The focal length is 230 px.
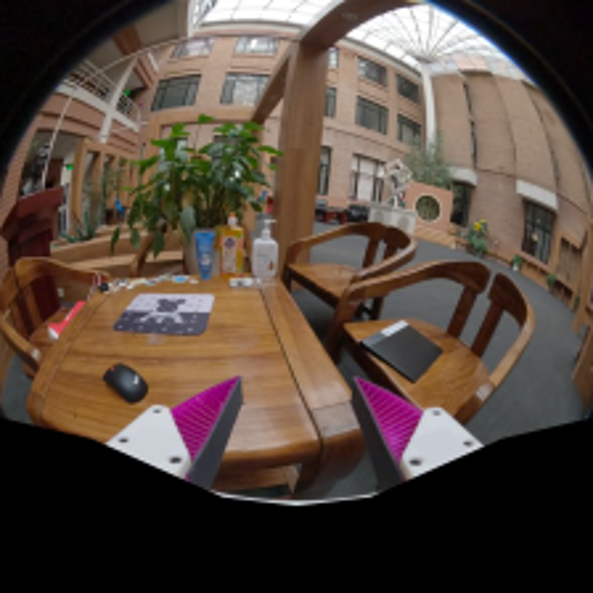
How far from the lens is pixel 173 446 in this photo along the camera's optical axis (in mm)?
69

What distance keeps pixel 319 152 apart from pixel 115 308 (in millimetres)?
1782

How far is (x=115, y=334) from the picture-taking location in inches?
15.89

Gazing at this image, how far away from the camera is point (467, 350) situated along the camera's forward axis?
0.759 meters

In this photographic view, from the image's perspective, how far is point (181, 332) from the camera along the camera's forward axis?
0.459 m

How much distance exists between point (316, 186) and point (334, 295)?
3.499 ft

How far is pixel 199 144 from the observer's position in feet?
14.479

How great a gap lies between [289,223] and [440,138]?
7.226 metres

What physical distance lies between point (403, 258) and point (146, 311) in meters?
1.170

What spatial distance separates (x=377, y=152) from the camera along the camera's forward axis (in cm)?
582.7

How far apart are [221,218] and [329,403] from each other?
1.101 m

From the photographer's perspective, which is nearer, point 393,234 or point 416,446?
point 416,446

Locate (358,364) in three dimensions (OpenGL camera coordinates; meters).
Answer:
(0.214, -0.236, -0.761)

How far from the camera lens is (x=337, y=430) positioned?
0.931 feet

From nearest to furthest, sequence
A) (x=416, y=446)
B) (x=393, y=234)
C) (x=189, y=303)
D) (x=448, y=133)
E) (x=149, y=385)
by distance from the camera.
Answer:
(x=416, y=446) → (x=149, y=385) → (x=189, y=303) → (x=393, y=234) → (x=448, y=133)

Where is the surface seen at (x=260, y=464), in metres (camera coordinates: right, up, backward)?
(-0.048, -0.223, -0.242)

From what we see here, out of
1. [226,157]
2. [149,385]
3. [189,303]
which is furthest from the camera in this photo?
[226,157]

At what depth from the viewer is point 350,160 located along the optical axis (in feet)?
18.973

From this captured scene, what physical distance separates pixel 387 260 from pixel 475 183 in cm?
644.1

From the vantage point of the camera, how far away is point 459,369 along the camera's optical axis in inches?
25.61

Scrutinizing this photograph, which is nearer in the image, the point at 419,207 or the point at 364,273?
the point at 364,273

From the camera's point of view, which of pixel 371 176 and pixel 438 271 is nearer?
pixel 438 271

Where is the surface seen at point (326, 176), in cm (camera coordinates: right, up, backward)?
(85.0, 338.5, -590.2)
